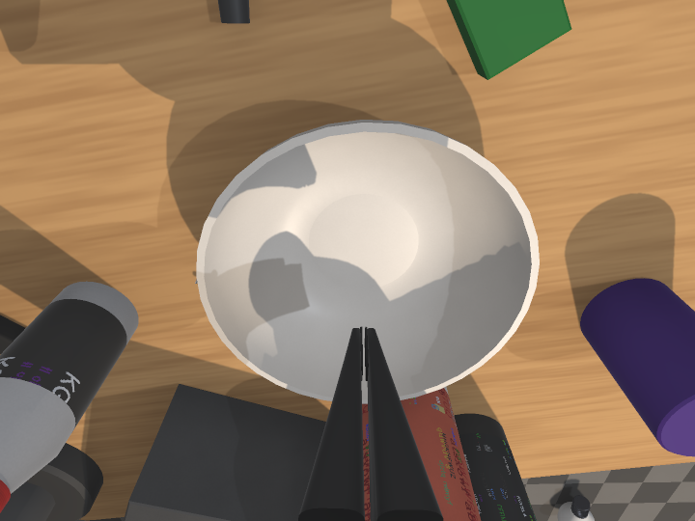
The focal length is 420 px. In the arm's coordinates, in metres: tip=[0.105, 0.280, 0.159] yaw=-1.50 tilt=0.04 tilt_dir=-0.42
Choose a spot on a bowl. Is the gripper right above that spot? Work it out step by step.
Bowl: pixel (368, 258)
Where the gripper would land: (359, 251)
Gap right in the picture ≈ 0.005 m
Gap up in the picture ≈ -0.004 m
Picture right, in the arm's axes = (cos(yaw), sin(yaw)) = (cos(-1.50), sin(-1.50)) = (0.071, -0.997)
Picture up, in the arm's axes = (-sin(yaw), cos(yaw)) = (0.997, 0.071)
Move = gap right · picture right + gap up · picture up = 0.005 · (0.071, -0.997) + (-0.004) · (0.997, 0.071) = (-0.004, -0.005) m
New position = tip + move = (0.105, 0.280) + (-0.004, -0.005) = (0.101, 0.275) m
Distance to move = √((-0.004)² + (-0.005)²) = 0.006 m
Lined up (within 0.02 m)? 0.006 < 0.02, so yes
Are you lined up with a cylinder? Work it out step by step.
Cylinder: pixel (649, 355)
Where the gripper would land: (359, 251)
Gap right in the picture ≈ 0.129 m
Gap up in the picture ≈ -0.028 m
Picture right, in the arm's axes = (cos(yaw), sin(yaw)) = (cos(-1.50), sin(-1.50)) = (0.071, -0.997)
Picture up, in the arm's axes = (-sin(yaw), cos(yaw)) = (0.997, 0.071)
Move = gap right · picture right + gap up · picture up = 0.129 · (0.071, -0.997) + (-0.028) · (0.997, 0.071) = (-0.019, -0.131) m
New position = tip + move = (0.105, 0.280) + (-0.019, -0.131) = (0.086, 0.149) m
Distance to move = √((-0.019)² + (-0.131)²) = 0.132 m
Lined up (within 0.02 m)? 0.132 ≥ 0.02, so no
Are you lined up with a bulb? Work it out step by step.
Bulb: pixel (575, 510)
Where the gripper would land: (359, 251)
Gap right in the picture ≈ 0.171 m
Gap up in the picture ≈ -0.224 m
Picture right, in the arm's axes = (cos(yaw), sin(yaw)) = (cos(-1.50), sin(-1.50)) = (0.071, -0.997)
Picture up, in the arm's axes = (-sin(yaw), cos(yaw)) = (0.997, 0.071)
Move = gap right · picture right + gap up · picture up = 0.171 · (0.071, -0.997) + (-0.224) · (0.997, 0.071) = (-0.211, -0.186) m
New position = tip + move = (0.105, 0.280) + (-0.211, -0.186) = (-0.106, 0.094) m
Distance to move = √((-0.211)² + (-0.186)²) = 0.281 m
Lined up (within 0.02 m)? 0.281 ≥ 0.02, so no
